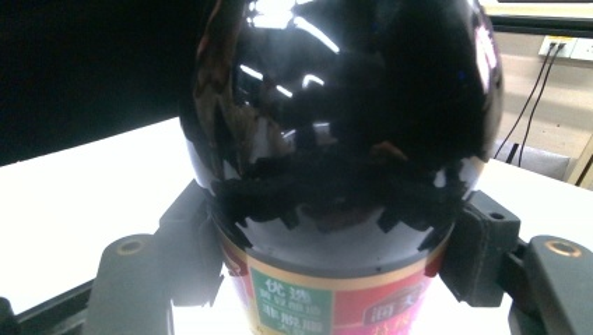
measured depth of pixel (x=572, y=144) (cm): 111.2
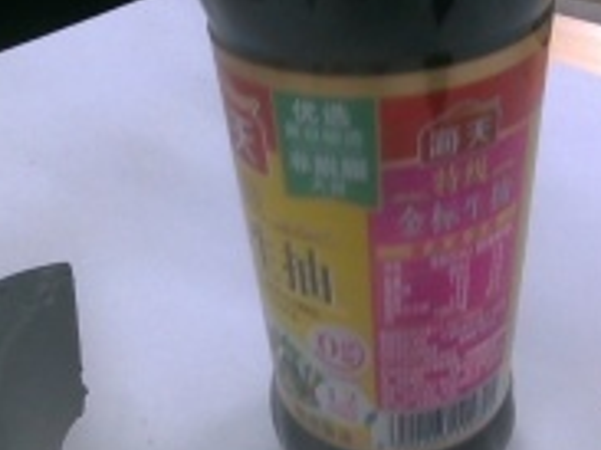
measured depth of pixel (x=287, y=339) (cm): 15.5
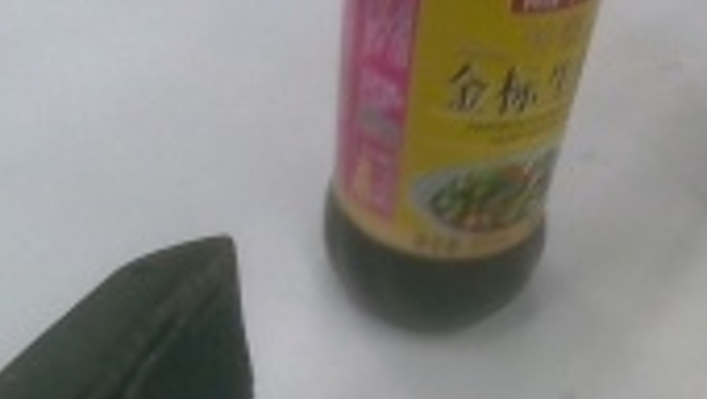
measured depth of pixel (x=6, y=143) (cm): 31.6
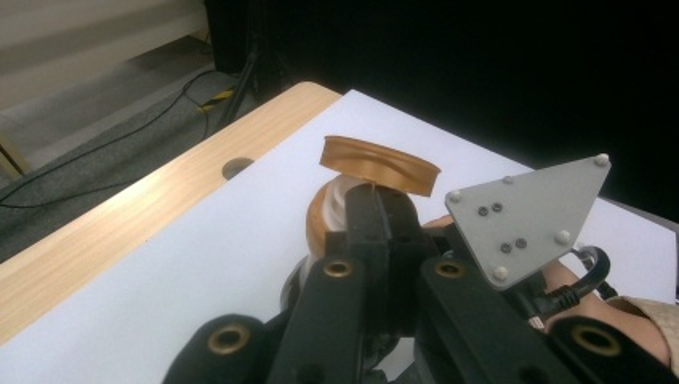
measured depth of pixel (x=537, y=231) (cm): 15.3
